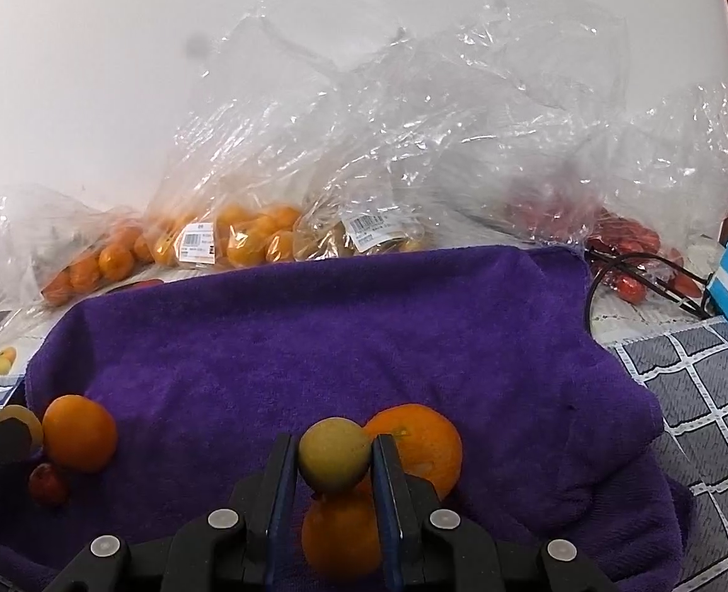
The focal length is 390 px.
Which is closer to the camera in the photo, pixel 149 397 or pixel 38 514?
pixel 38 514

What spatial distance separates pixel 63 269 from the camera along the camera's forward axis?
0.31 meters

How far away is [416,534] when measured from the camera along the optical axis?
6.8 cm

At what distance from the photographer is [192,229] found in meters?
0.33

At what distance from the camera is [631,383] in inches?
4.80

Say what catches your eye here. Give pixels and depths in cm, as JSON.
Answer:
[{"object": "purple towel", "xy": [327, 328], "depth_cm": 23.4}]

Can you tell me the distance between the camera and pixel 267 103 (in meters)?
0.31

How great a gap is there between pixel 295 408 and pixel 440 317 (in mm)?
100

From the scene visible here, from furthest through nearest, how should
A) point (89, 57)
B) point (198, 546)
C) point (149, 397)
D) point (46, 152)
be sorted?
point (46, 152) → point (89, 57) → point (149, 397) → point (198, 546)

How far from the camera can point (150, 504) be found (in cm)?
13.9

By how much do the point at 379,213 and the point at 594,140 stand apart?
163mm

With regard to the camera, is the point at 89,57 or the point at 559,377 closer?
the point at 559,377

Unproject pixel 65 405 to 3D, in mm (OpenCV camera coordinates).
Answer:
(-148, 49, 145)

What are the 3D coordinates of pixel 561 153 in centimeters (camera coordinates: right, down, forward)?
(12.7, -9.5, 21.7)

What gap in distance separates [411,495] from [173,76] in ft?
1.43

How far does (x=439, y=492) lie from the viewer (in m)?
0.12

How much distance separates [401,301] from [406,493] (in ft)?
0.53

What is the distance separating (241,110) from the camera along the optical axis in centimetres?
30.5
